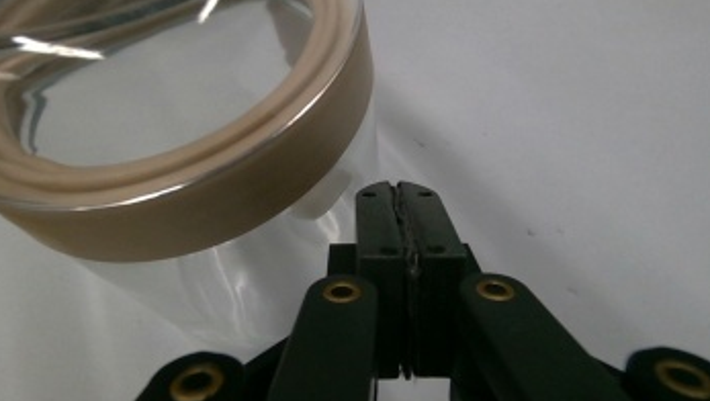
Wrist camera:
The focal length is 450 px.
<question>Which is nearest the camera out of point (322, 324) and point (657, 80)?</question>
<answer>Point (322, 324)</answer>
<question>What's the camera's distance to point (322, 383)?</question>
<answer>53 mm</answer>
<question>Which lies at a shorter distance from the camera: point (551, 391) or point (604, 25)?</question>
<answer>Point (551, 391)</answer>
